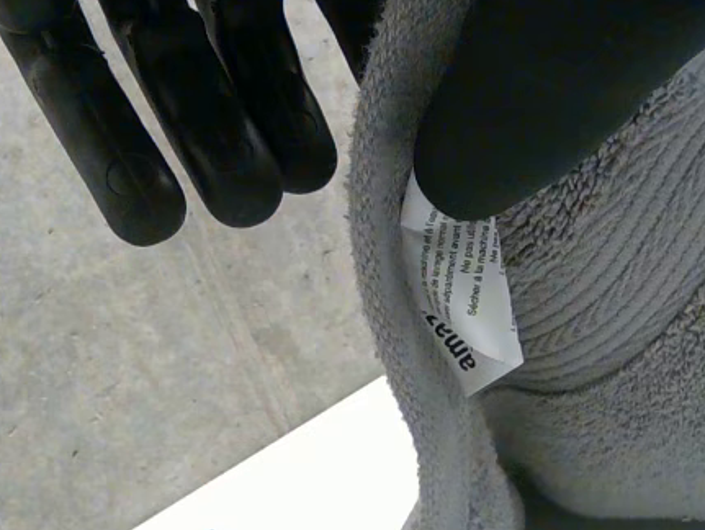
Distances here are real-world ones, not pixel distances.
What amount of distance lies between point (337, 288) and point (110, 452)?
0.31m

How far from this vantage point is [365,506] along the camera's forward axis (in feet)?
1.89

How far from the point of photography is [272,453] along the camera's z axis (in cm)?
72.2

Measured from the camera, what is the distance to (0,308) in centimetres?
62.1

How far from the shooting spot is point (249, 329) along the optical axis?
0.73 m

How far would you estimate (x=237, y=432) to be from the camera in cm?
72.8

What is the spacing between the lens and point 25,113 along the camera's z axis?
62.3cm

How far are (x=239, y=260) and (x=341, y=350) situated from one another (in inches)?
6.56

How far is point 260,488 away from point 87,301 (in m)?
0.26

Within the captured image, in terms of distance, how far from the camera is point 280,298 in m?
0.75

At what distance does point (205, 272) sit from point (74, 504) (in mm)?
273

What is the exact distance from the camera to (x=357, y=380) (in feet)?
2.60

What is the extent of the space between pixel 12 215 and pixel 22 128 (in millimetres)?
88

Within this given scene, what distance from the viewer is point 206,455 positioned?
712 mm

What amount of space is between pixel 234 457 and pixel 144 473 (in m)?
0.10

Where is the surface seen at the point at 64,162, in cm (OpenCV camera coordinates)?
(-29.7, -10.5, 64.1)

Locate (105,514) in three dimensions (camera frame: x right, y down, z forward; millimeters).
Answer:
(-258, 260, 666)

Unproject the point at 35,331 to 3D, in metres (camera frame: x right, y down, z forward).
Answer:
(-0.321, 0.067, 0.635)
